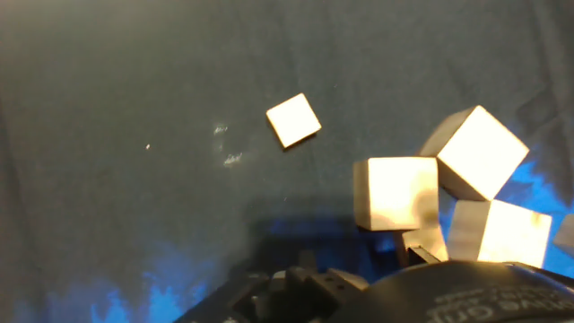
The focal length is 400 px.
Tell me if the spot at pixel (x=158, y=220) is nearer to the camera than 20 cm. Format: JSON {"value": false}
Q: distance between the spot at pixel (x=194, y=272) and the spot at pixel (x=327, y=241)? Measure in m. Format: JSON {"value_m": 0.107}
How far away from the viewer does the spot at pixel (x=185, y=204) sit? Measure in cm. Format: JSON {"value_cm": 31.5}
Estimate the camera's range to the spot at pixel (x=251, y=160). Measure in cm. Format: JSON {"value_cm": 32.1}
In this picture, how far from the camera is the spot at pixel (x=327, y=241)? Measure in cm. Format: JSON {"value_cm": 32.4}
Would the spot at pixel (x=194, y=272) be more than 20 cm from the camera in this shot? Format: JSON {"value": true}
